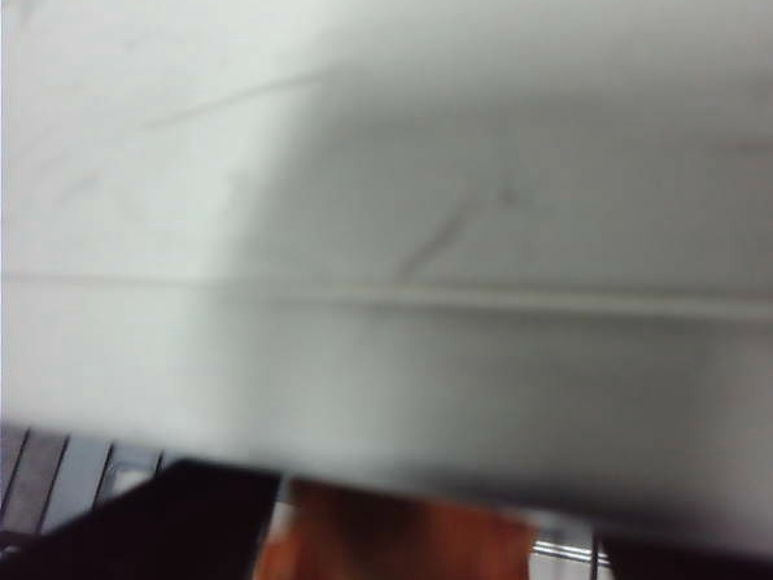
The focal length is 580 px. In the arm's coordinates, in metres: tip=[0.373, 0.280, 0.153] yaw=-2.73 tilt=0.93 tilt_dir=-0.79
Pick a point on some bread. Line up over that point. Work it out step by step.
Bread: at (389, 544)
Spot straight below the gripper: (430, 411)
Error right in the image ~ -0.021 m
Error up in the image ~ -0.025 m
Image right, in the arm's axes = (cos(yaw), sin(yaw)) = (cos(-2.73), sin(-2.73)) = (-0.916, -0.400)
Image up, in the arm's axes = (-sin(yaw), cos(yaw)) = (0.400, -0.916)
Move = error right * image right + error up * image up = -0.021 * (-0.916, -0.400) + (-0.025) * (0.400, -0.916) = (0.009, 0.031) m
New position = tip + move = (0.373, 0.280) + (0.009, 0.031) = (0.382, 0.311) m
Length of the move = sqrt(0.009**2 + 0.031**2) = 0.032 m
Lined up to begin with (within 0.02 m)? 0.032 >= 0.02, so no
